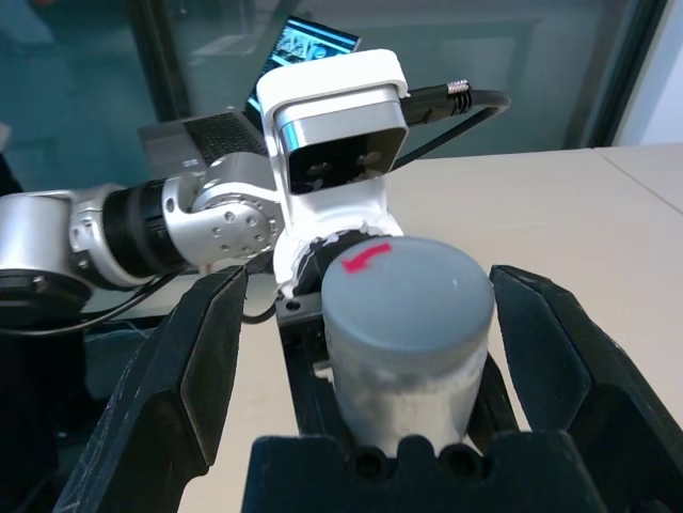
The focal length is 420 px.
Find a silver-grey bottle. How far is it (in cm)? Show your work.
Location: (409, 395)
Opposite edges: (329, 353), (488, 336)
Apparent size = √((488 - 329)² + (353 - 336)²) = 160 px
Real size ≈ 4.4 cm
Depth = focal length · real size / apparent size = 420 · 4.4 / 160 = 11.6 cm
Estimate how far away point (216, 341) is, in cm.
9.7
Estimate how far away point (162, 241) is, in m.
0.26
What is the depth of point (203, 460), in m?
0.09
